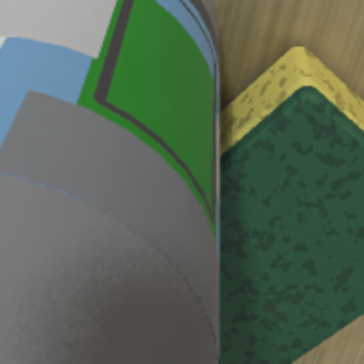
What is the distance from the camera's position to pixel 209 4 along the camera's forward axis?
144mm

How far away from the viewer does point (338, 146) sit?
0.470ft

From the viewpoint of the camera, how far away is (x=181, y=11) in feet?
0.399

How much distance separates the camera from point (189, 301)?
7.4 centimetres

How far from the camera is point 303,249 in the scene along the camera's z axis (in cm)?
16.0

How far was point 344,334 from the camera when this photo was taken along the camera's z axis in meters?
0.213

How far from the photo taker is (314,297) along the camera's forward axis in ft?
0.555

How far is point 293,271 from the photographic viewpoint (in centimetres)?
16.4
